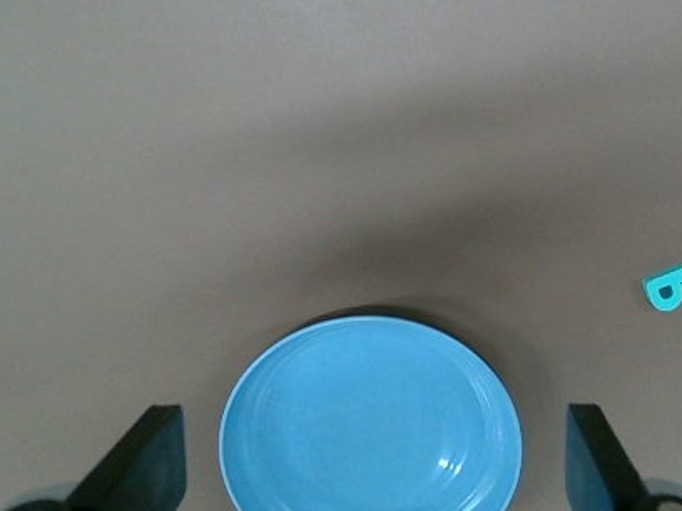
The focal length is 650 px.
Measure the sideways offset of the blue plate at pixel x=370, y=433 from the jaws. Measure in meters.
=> 0.023 m left
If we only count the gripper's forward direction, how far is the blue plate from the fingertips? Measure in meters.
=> 0.264 m
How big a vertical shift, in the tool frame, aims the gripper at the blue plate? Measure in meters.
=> 0.138 m down
